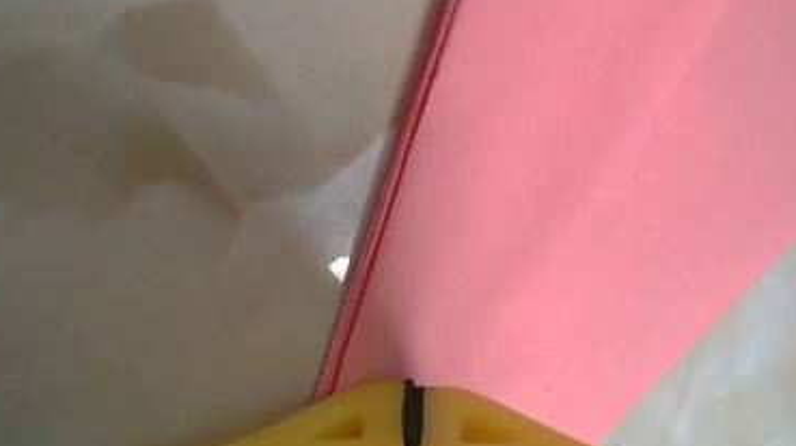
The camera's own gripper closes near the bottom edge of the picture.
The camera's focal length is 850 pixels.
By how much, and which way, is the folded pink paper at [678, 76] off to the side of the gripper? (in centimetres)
right 3.5 cm

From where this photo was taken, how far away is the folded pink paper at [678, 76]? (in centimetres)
11.0 cm

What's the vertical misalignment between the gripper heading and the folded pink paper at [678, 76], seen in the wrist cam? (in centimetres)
up 2.9 cm

